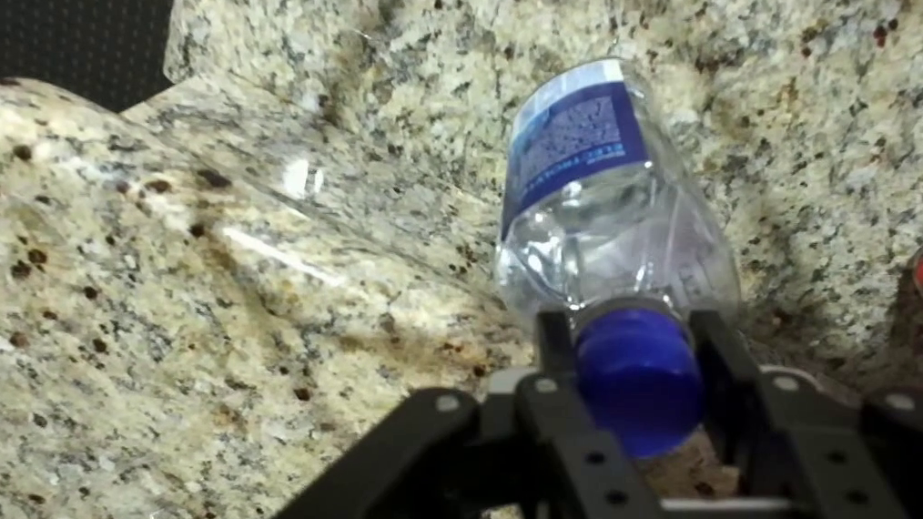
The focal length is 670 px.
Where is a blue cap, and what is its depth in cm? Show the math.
Location: (639, 373)
Edge pixels: (608, 311), (672, 448)
Span in the image = sqrt((672 - 608)^2 + (448 - 311)^2) = 151 px
Real span: about 3.5 cm
Distance = focal length * real span / span in the image = 670 * 3.5 / 151 = 15.5 cm
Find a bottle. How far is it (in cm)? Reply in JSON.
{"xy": [614, 255], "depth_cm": 18.3}
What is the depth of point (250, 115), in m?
0.285
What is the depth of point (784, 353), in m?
0.343
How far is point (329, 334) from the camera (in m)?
0.231
